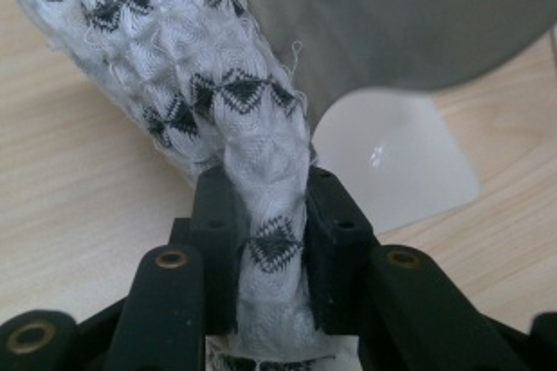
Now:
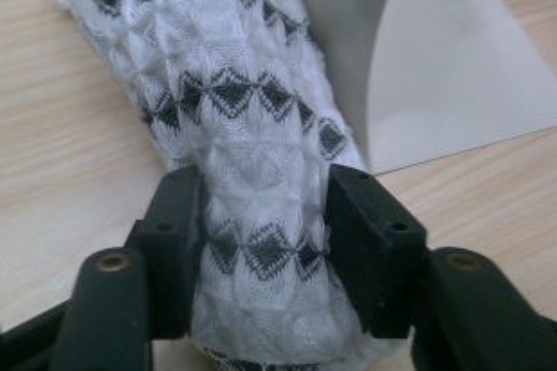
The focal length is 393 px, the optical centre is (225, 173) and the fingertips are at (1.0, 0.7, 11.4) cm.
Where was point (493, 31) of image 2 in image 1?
[419, 122]
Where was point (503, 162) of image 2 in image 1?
[422, 237]
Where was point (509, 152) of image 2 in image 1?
[426, 228]
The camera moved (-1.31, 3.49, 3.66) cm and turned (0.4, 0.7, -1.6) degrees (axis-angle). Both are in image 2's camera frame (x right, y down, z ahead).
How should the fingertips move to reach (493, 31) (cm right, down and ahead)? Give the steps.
In image 1: (419, 122)
Lens distortion: small
With the camera's turn undone = (419, 122) rotated by (-0.4, -0.7, 1.6) degrees = (414, 130)
Disparity in y = 130 - 31 = 99 px
Pixels from centre = 130 - 173 = -43 px
Depth = (focal length · move down - pixels from centre · move ahead) / disparity = (393 · 3.49 - (-43) · 3.66) / 99 = (1371.57 - (-157.38)) / 99 = 1528.95 / 99 = 15.4 cm
Right of the camera ≈ 10.6 cm
Down from the camera ≈ -5.7 cm
Offset = (right, down, depth) - fingertips = (10.6, -5.7, 15.4) - (1.0, 0.7, 11.4) = (9.6, -6.4, 4.0) cm
If I closed now, would that point be between the fingertips? no
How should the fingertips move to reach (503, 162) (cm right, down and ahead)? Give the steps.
In image 1: (422, 237)
Lens distortion: small
With the camera's turn undone = (422, 237) rotated by (-0.4, -0.7, 1.6) degrees = (414, 245)
Disparity in x = 414 - 503 = -89 px
Pixels from centre = 414 - 225 = 189 px
Depth = (focal length · move right - pixels from centre · move ahead) / disparity = (393 · (-1.31) - 189 · 3.66) / (-89) = (-514.83 - 691.74) / (-89) = -1206.57 / (-89) = 13.6 cm
Right of the camera = (x - centre x) · depth / focal length = (503 - 225) · 13.6 / 393 = 9.6 cm
Down from the camera = (y - centre y) · depth / focal length = (162 - 173) · 13.6 / 393 = -0.4 cm
Offset = (right, down, depth) - fingertips = (9.6, -0.4, 13.6) - (1.0, 0.7, 11.4) = (8.6, -1.1, 2.2) cm
If I closed now, would that point be between the fingertips? no
